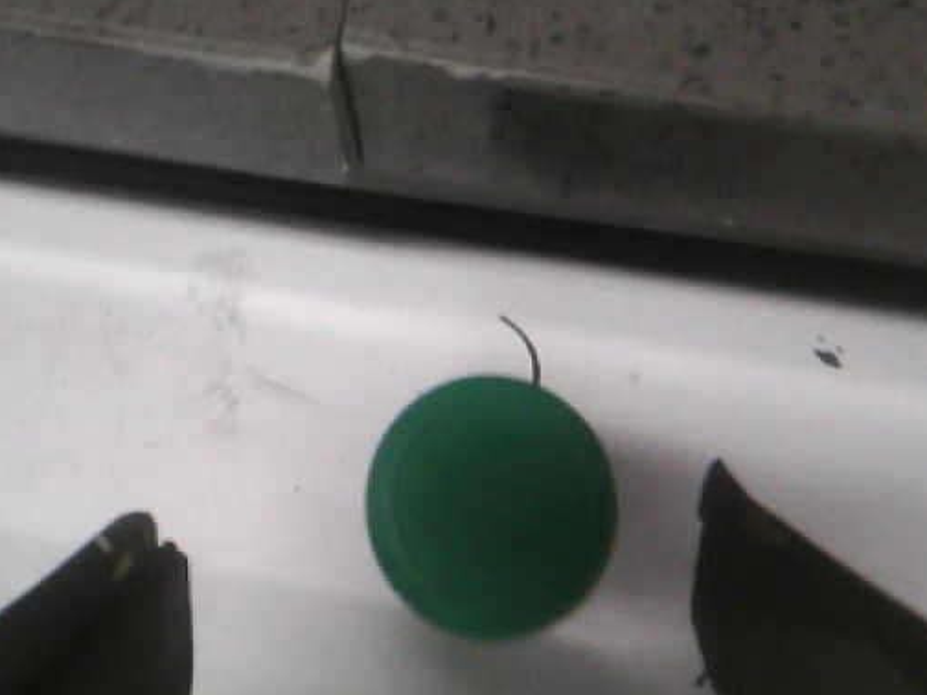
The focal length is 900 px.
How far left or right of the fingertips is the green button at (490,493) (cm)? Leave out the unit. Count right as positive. +0.8
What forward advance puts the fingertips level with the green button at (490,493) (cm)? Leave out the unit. 2.1
